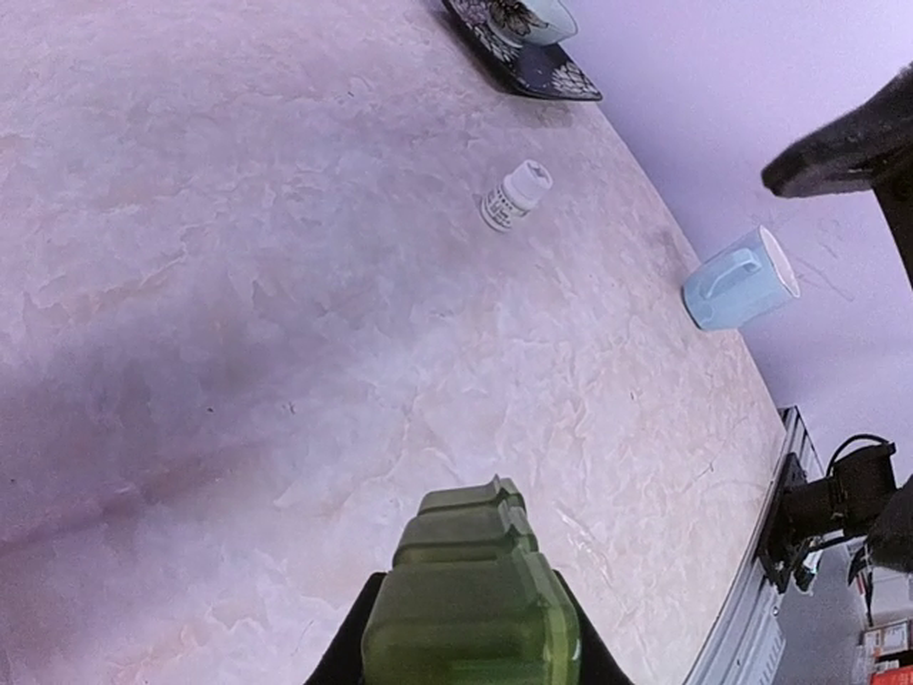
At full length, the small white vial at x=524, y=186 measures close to 6 centimeters.
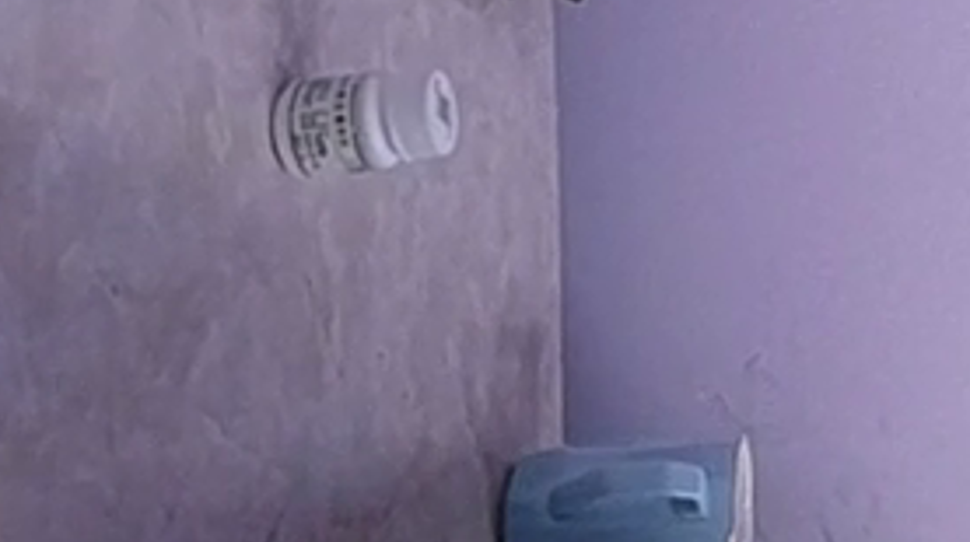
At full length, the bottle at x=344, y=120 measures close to 6 centimeters.
